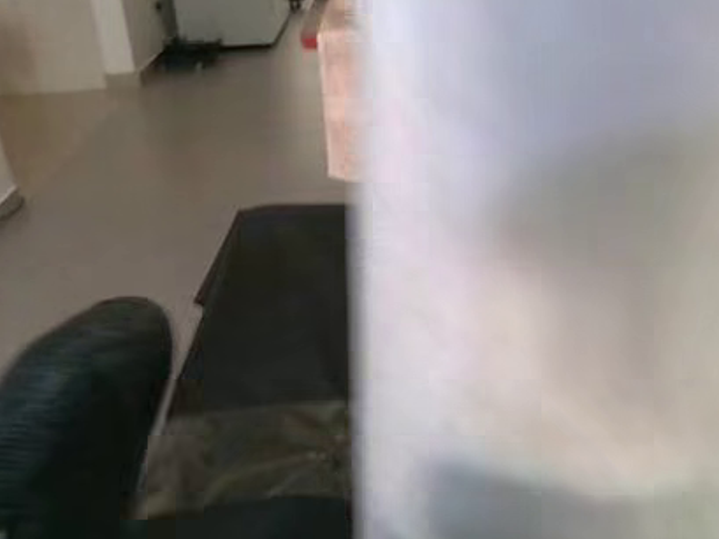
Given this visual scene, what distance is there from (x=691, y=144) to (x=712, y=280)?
1.0 centimetres

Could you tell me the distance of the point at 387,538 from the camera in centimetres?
7.1

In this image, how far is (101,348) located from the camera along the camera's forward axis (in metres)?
0.081

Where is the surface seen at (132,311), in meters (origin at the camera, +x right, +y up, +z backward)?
(-0.029, -0.006, -0.091)

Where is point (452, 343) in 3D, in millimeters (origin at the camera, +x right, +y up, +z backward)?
(7, -6, -58)

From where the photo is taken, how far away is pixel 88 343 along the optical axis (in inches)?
3.21

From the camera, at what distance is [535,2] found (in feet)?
0.146

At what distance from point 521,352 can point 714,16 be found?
2.6 centimetres

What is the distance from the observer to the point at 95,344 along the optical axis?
0.266 feet

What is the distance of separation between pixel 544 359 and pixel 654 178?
1.6cm

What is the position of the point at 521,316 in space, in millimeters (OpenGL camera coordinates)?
(12, -4, -54)

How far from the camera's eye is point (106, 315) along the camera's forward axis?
89mm

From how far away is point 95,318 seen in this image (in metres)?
0.088

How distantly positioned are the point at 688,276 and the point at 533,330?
0.037 ft

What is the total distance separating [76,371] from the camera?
76 mm

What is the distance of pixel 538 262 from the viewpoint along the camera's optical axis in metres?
0.052
